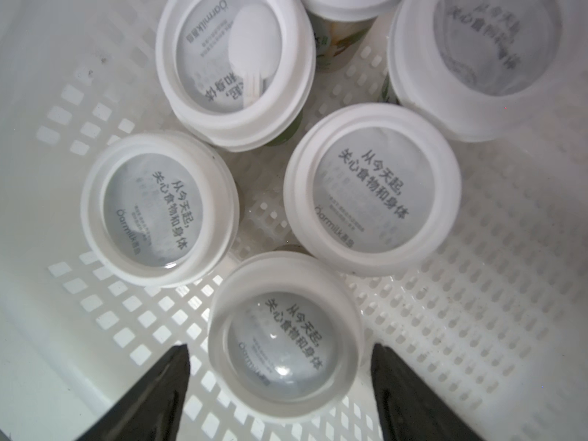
(1) please estimate depth for the spot at pixel [250, 337]
Tell me briefly.
Solution: About 4 inches from the camera.
(2) please estimate depth for the spot at pixel [194, 386]
Tell me briefly.
Solution: About 4 inches from the camera.
(3) please estimate depth for the spot at pixel [420, 390]
Tell me briefly.
Solution: About 3 inches from the camera.
(4) please estimate depth for the spot at pixel [448, 44]
Tell me briefly.
Solution: About 4 inches from the camera.
(5) please estimate depth for the spot at pixel [23, 225]
Tell me briefly.
Solution: About 4 inches from the camera.
